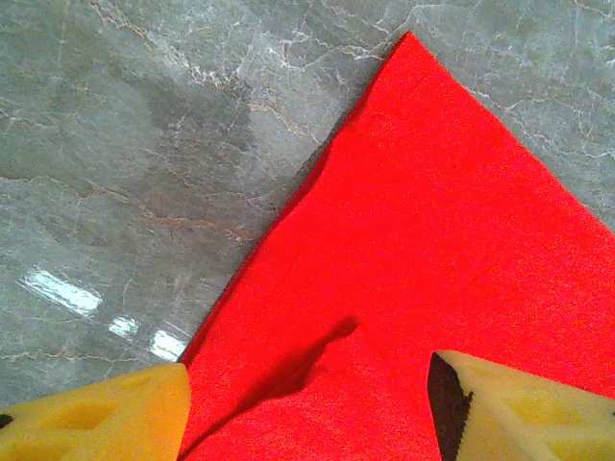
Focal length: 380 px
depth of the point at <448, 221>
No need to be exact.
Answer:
6 inches.
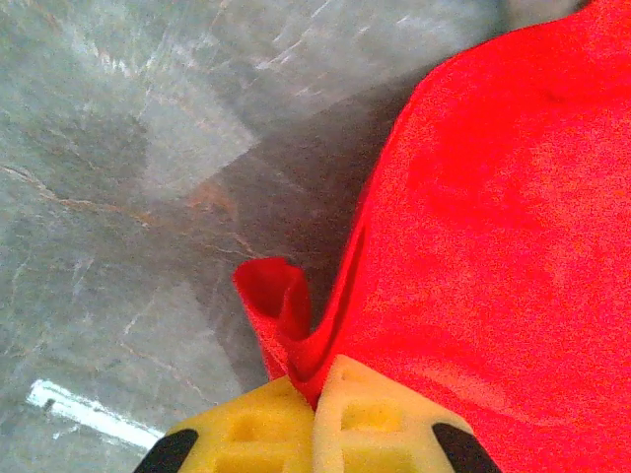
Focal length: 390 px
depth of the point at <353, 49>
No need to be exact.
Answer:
6 inches.
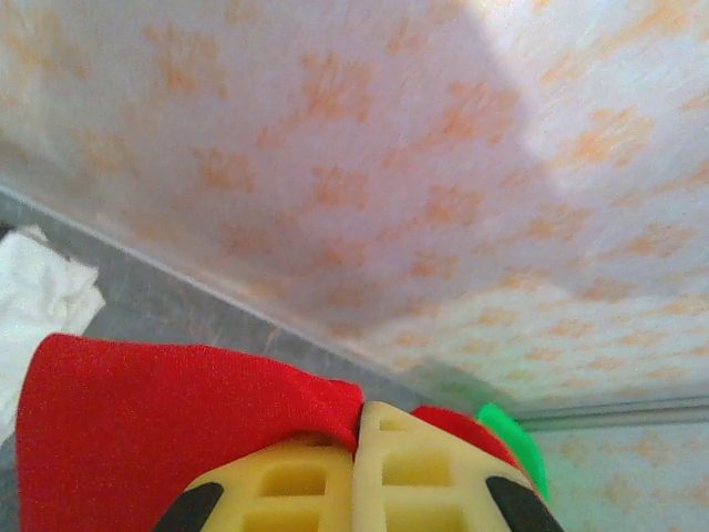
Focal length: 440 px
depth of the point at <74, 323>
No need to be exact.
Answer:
14 inches.
